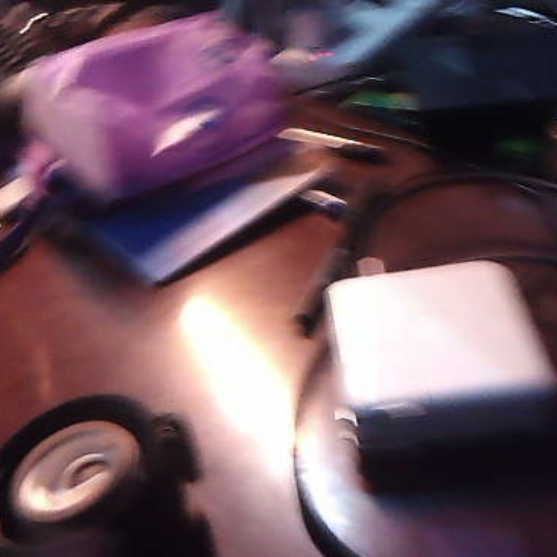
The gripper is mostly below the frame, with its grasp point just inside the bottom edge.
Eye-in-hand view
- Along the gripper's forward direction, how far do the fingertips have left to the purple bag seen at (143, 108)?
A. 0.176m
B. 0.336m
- B
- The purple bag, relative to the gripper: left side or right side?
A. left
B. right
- A
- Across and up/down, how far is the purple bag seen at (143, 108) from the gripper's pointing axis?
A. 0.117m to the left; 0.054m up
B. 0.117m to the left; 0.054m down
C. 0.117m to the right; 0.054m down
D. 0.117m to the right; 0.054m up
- B
